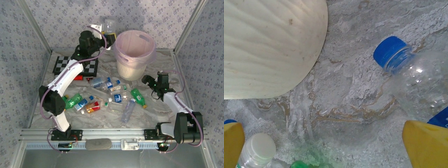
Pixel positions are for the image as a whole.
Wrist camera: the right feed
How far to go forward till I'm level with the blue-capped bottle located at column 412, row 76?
approximately 0.069 m

